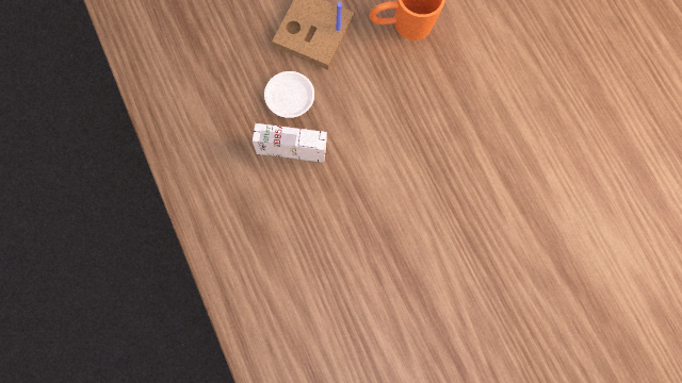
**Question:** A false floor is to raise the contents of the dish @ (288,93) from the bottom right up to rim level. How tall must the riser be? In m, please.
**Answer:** 0.01 meters

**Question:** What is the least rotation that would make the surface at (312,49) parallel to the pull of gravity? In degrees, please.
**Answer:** 90 degrees

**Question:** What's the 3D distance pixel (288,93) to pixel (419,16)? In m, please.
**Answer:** 0.22 meters

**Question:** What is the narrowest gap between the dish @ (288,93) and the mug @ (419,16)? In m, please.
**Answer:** 0.13 meters

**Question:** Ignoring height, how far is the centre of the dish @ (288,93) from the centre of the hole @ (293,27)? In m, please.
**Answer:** 0.11 meters

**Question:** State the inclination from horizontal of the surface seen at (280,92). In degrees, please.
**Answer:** 0 degrees

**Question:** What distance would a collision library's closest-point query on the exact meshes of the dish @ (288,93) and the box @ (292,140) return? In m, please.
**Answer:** 0.03 meters

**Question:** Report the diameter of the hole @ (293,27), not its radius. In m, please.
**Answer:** 0.02 meters

